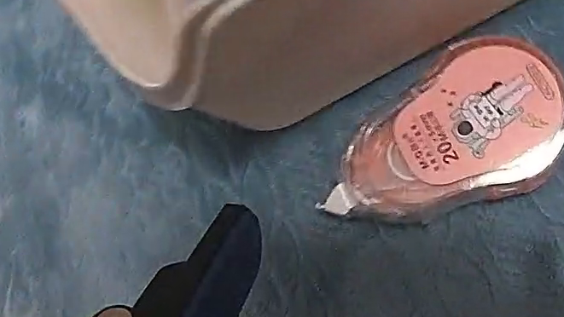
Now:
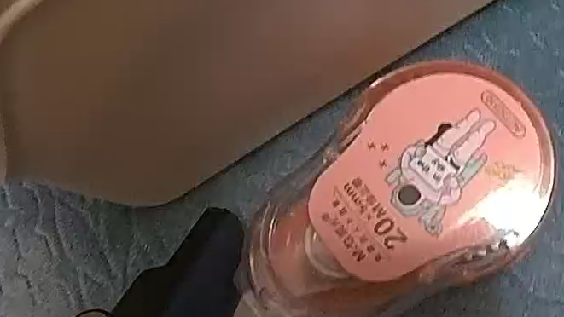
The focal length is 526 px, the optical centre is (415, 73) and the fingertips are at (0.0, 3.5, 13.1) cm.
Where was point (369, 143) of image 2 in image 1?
[442, 88]
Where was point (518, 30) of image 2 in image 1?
[556, 15]
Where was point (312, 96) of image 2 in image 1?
[402, 54]
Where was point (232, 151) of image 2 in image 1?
[339, 90]
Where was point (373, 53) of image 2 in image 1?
[449, 25]
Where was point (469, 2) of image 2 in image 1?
out of view
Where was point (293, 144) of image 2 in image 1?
[384, 88]
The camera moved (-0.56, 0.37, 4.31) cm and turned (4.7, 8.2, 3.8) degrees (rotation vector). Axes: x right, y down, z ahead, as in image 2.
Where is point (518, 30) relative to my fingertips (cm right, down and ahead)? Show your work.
In image 1: (556, 15)
Lens distortion: small
Without the rotation = (556, 15) rotated by (-4.7, -8.2, -3.8) degrees = (475, 53)
Disparity in x = 475 - 518 = -43 px
Pixels from centre = 475 - 415 = 60 px
Depth = (focal length * move right - pixels from centre * move ahead) / disparity = (526 * (-0.56) - 60 * 4.31) / (-43) = (-294.56 - 258.6) / (-43) = -553.16 / (-43) = 12.9 cm
Right of the camera = (x - centre x) * depth / focal length = (518 - 415) * 12.9 / 526 = 2.5 cm
Down from the camera = (y - centre y) * depth / focal length = (30 - 73) * 12.9 / 526 = -1.1 cm
Offset = (right, down, depth) - fingertips = (2.5, -1.1, 12.9) - (0.0, 3.5, 13.1) = (2.5, -4.6, -0.2) cm
Would the fingertips close on that exact spot? no
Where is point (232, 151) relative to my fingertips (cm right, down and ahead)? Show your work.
In image 1: (339, 90)
Lens distortion: too large to triangulate
Depth by eye: about 11.1 cm
Right of the camera: about -4.1 cm
Down from the camera: about 1.7 cm
Offset = (right, down, depth) - fingertips = (-4.1, 1.7, 11.1) - (0.0, 3.5, 13.1) = (-4.1, -1.8, -2.0) cm
Would the fingertips close on that exact spot? no
